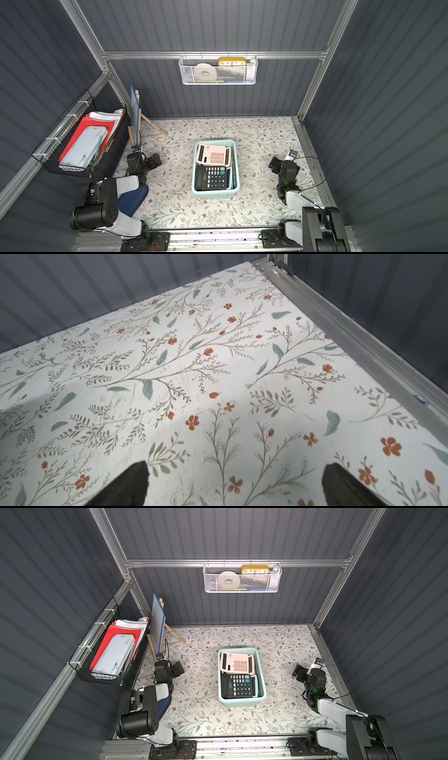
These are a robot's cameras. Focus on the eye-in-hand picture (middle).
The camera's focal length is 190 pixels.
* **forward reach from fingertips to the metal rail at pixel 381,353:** 17.4 cm.
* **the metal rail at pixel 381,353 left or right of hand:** Right.
